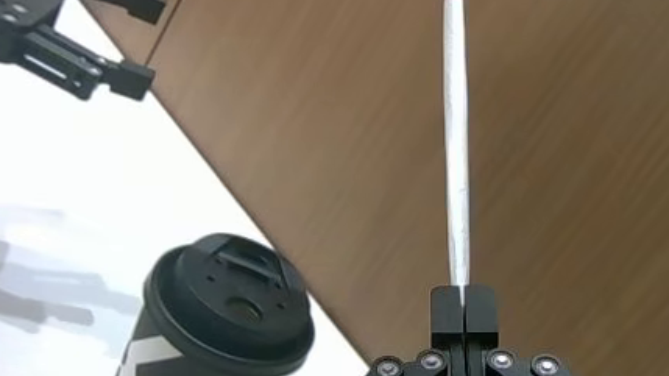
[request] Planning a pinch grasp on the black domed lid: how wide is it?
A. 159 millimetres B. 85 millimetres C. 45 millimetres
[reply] B. 85 millimetres
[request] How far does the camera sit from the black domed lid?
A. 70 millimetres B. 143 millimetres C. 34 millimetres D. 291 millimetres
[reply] D. 291 millimetres
